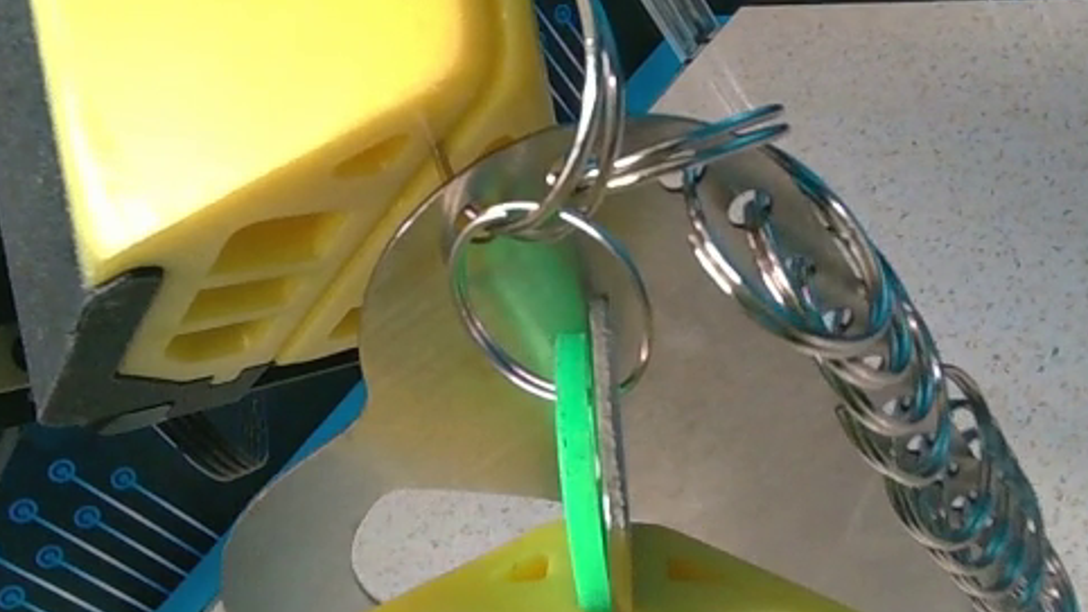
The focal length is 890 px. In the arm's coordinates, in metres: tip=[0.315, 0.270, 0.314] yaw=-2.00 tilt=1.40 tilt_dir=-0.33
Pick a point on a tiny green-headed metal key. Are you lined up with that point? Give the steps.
Tiny green-headed metal key: at (576, 446)
Where the gripper would land, going straight down: (609, 576)
Offset right in the picture ≈ 0.011 m (measured parallel to the ground, though from here the point appears left of the landing spot)
Offset up in the picture ≈ -0.006 m (measured parallel to the ground, though from here the point appears above the landing spot)
Picture right, in the arm's axes = (cos(yaw), sin(yaw)) = (cos(-2.00), sin(-2.00)) = (-0.416, -0.909)
Picture up, in the arm's axes = (-sin(yaw), cos(yaw)) = (0.909, -0.416)
Move = offset right × picture right + offset up × picture up = 0.011 × (-0.416, -0.909) + (-0.006) × (0.909, -0.416) = (-0.010, -0.008) m
New position = tip + move = (0.315, 0.270) + (-0.010, -0.008) = (0.305, 0.262) m
Distance to move = √((-0.010)² + (-0.008)²) = 0.013 m
Lined up (within 0.02 m)? 0.013 < 0.02, so yes
